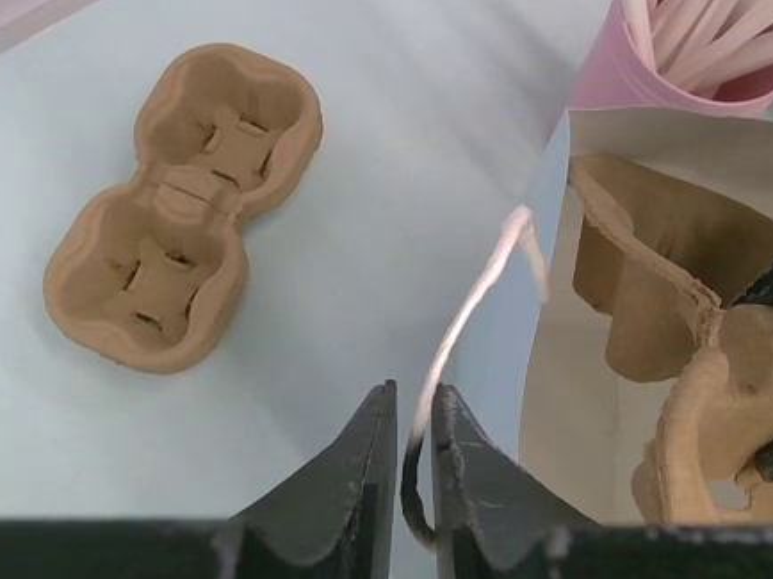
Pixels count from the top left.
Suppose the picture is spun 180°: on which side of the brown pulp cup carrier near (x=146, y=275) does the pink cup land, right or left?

Left

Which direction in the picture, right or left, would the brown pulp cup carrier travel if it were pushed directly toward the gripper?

Right

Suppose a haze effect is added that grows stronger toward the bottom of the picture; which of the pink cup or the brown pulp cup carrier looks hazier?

The brown pulp cup carrier

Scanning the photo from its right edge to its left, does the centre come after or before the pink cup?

After

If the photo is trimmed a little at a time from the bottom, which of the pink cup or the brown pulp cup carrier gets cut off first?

The brown pulp cup carrier

